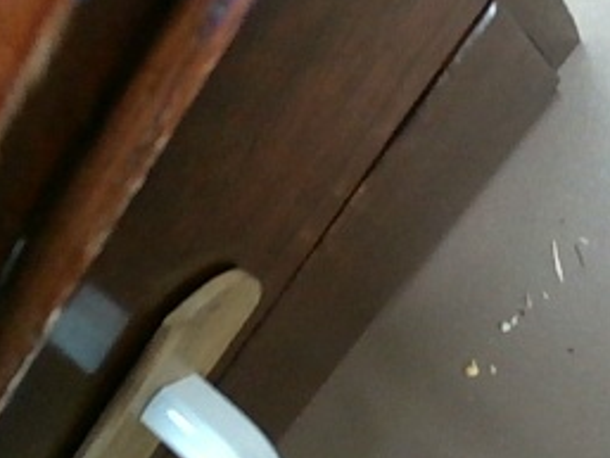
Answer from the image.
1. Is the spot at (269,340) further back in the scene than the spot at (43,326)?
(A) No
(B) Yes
(B)
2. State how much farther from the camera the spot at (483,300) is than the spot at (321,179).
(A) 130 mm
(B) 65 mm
(A)
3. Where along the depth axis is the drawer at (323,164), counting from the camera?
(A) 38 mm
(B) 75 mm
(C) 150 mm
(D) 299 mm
(C)
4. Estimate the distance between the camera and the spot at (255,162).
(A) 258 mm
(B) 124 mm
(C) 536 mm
(B)
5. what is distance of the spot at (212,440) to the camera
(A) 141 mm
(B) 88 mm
(A)
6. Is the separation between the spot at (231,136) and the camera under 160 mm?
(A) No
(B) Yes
(B)
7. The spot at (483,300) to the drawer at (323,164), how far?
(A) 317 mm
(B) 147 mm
(B)
